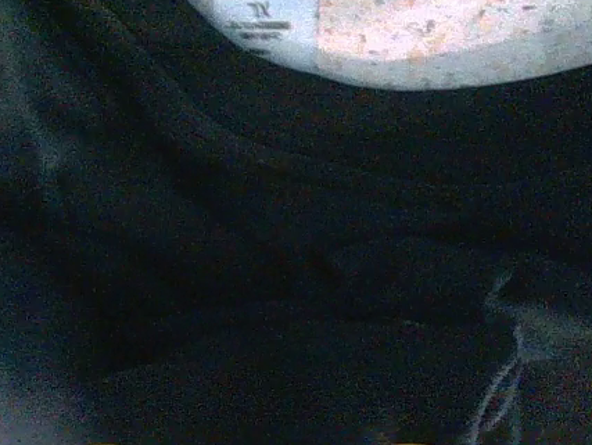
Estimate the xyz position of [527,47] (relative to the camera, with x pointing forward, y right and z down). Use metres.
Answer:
(0.117, 0.047, -0.035)

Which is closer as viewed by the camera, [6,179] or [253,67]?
[253,67]

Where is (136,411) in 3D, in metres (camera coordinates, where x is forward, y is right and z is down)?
(0.110, -0.034, 0.040)

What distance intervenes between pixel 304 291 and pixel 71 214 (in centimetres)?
7.3

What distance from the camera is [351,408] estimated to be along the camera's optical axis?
101 mm

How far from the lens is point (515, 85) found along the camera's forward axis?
11.9cm

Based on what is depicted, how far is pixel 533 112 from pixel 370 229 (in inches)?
1.61

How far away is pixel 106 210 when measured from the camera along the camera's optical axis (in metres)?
0.149

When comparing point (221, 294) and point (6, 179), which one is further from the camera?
point (6, 179)

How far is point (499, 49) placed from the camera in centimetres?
12.0

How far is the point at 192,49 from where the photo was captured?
5.87 inches

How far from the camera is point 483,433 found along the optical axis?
10.5 centimetres

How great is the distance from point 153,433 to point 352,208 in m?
0.067

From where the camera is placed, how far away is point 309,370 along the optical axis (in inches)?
4.31

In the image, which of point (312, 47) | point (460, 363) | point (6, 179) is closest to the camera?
point (460, 363)

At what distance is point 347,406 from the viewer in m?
0.102

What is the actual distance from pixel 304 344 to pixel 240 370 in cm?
1.5

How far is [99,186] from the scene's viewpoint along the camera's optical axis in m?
0.148

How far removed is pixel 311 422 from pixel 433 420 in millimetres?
22

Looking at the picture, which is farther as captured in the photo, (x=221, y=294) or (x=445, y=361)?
(x=221, y=294)

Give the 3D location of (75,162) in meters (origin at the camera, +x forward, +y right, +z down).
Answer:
(0.148, -0.061, -0.017)

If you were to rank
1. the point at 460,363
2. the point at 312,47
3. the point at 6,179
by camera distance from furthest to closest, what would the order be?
the point at 6,179 > the point at 312,47 > the point at 460,363

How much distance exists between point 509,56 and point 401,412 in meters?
0.076
